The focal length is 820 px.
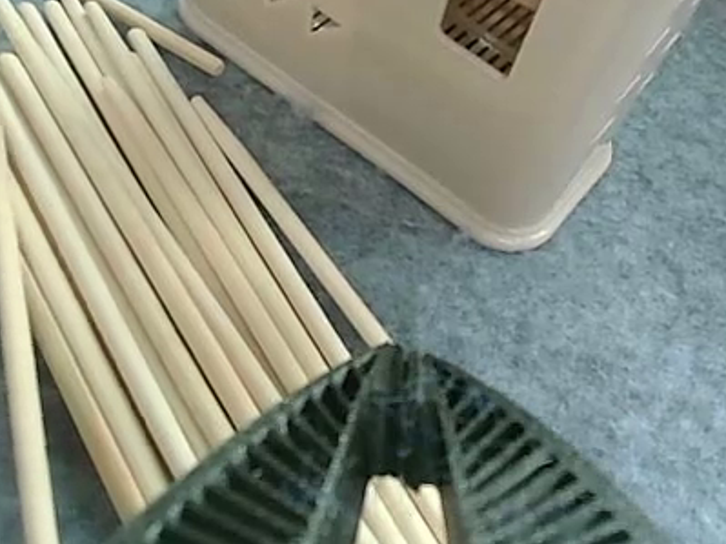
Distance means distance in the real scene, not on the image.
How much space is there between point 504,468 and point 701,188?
0.20 m

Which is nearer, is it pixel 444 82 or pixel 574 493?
pixel 574 493

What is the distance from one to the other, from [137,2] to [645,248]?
0.18 m

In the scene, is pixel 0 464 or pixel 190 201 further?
pixel 190 201

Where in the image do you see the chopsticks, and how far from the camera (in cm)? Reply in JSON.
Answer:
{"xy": [128, 251], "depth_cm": 20.5}

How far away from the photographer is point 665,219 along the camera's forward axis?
0.846ft

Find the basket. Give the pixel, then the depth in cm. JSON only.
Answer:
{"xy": [453, 50], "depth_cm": 20.1}

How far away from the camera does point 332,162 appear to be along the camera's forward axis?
24.4cm

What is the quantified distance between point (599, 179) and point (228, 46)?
0.412 ft

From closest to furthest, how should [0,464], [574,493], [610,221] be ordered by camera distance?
[574,493] < [0,464] < [610,221]

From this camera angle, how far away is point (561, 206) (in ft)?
0.80

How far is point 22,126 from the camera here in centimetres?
21.8

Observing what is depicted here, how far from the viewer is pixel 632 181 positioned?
0.868ft

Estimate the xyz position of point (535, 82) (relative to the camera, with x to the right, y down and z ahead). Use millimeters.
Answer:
(41, -45, 190)

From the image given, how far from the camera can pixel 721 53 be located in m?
0.31

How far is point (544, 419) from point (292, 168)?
0.330 feet

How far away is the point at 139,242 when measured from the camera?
0.675 feet

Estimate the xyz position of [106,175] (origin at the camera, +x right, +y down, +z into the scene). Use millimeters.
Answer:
(-64, -24, 213)

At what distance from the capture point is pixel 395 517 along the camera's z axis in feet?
0.61
